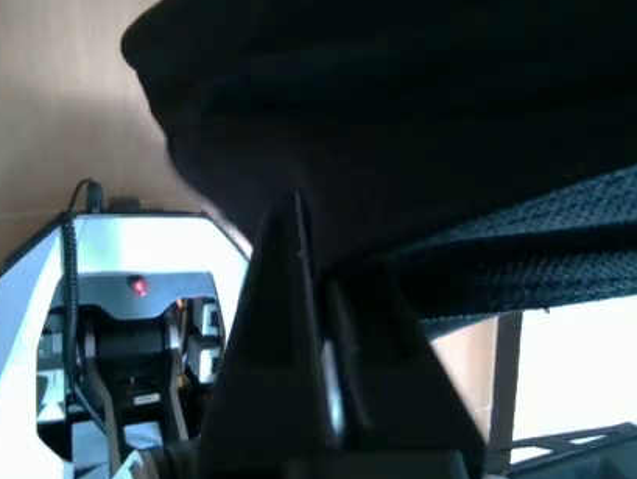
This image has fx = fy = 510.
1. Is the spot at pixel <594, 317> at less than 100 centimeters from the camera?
no
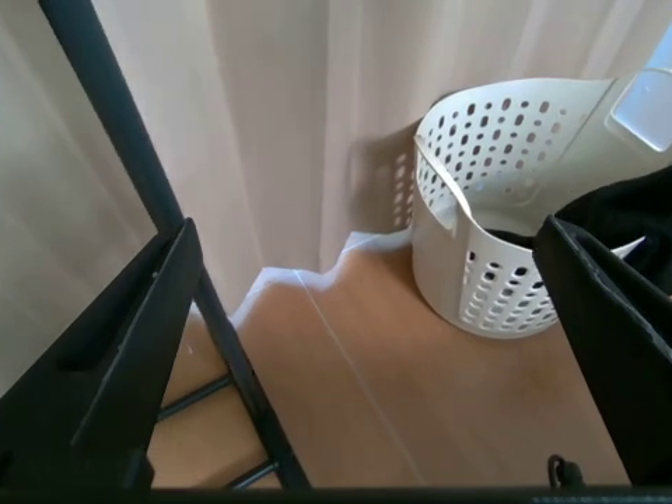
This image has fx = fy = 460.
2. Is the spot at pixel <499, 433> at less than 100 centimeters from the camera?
yes
